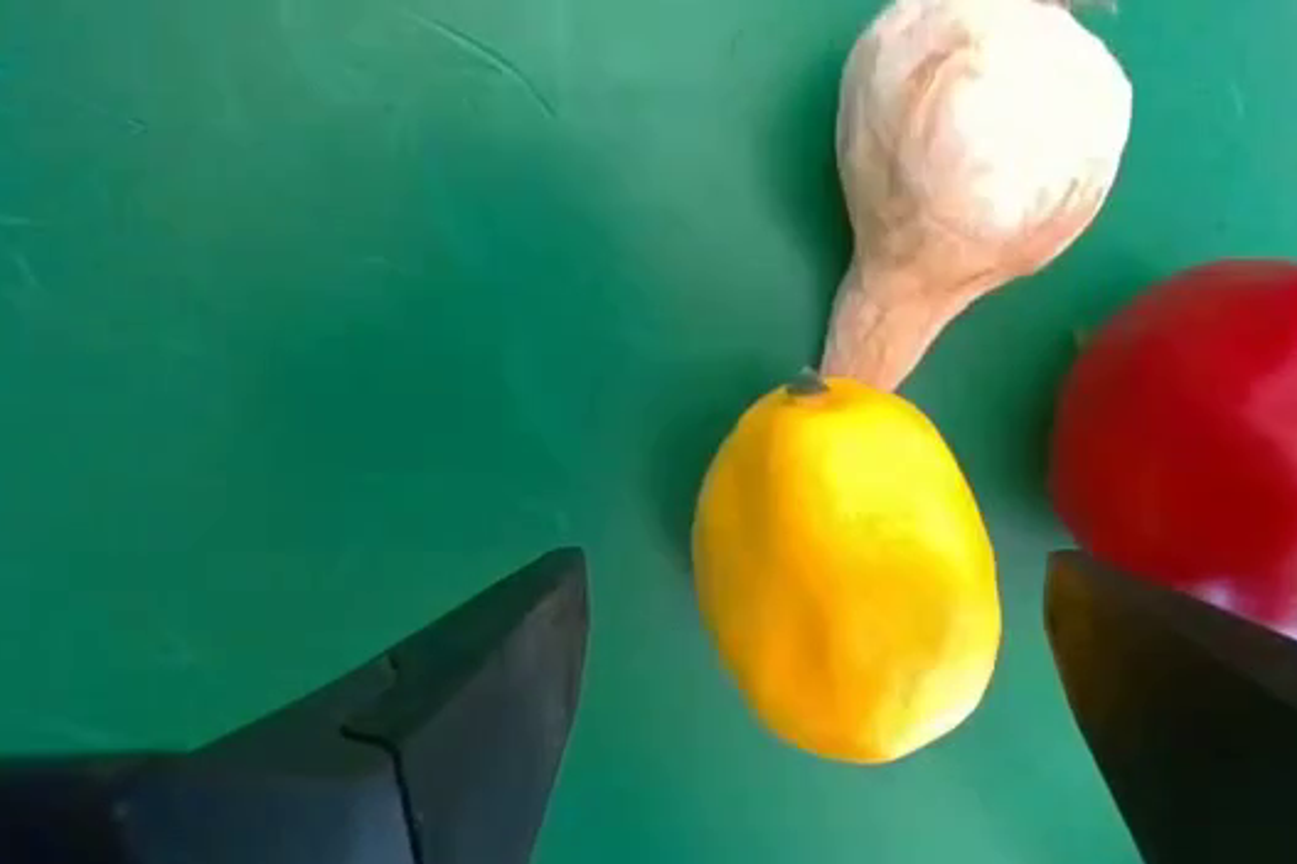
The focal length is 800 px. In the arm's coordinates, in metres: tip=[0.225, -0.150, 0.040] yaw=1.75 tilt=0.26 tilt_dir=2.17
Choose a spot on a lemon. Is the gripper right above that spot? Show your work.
Lemon: pixel (847, 572)
Going straight down, the gripper lands at: (807, 572)
Error right in the image ~ 0.005 m
Error up in the image ~ 0.000 m
Image right, in the arm's axes = (cos(yaw), sin(yaw)) = (cos(1.75), sin(1.75)) = (-0.178, 0.984)
Image up, in the arm's axes = (-sin(yaw), cos(yaw)) = (-0.984, -0.178)
Move = error right * image right + error up * image up = 0.005 * (-0.178, 0.984) + 0.000 * (-0.984, -0.178) = (-0.001, 0.005) m
New position = tip + move = (0.225, -0.150) + (-0.001, 0.005) = (0.224, -0.145) m
Distance to move = sqrt((-0.001)**2 + 0.005**2) = 0.005 m
Lined up (within 0.02 m)? 0.005 < 0.02, so yes
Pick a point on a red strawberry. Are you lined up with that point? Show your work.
Red strawberry: pixel (1273, 444)
Going straight down, the gripper lands at: (807, 572)
Error right in the image ~ 0.073 m
Error up in the image ~ 0.015 m
Image right, in the arm's axes = (cos(yaw), sin(yaw)) = (cos(1.75), sin(1.75)) = (-0.178, 0.984)
Image up, in the arm's axes = (-sin(yaw), cos(yaw)) = (-0.984, -0.178)
Move = error right * image right + error up * image up = 0.073 * (-0.178, 0.984) + 0.015 * (-0.984, -0.178) = (-0.028, 0.069) m
New position = tip + move = (0.225, -0.150) + (-0.028, 0.069) = (0.197, -0.081) m
Distance to move = sqrt((-0.028)**2 + 0.069**2) = 0.074 m
Lined up (within 0.02 m)? 0.074 >= 0.02, so no
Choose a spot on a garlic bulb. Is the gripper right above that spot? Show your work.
Garlic bulb: pixel (973, 148)
Going straight down, the gripper lands at: (807, 572)
Error right in the image ~ 0.023 m
Error up in the image ~ 0.057 m
Image right, in the arm's axes = (cos(yaw), sin(yaw)) = (cos(1.75), sin(1.75)) = (-0.178, 0.984)
Image up, in the arm's axes = (-sin(yaw), cos(yaw)) = (-0.984, -0.178)
Move = error right * image right + error up * image up = 0.023 * (-0.178, 0.984) + 0.057 * (-0.984, -0.178) = (-0.060, 0.012) m
New position = tip + move = (0.225, -0.150) + (-0.060, 0.012) = (0.165, -0.138) m
Distance to move = sqrt((-0.060)**2 + 0.012**2) = 0.061 m
Lined up (within 0.02 m)? 0.061 >= 0.02, so no
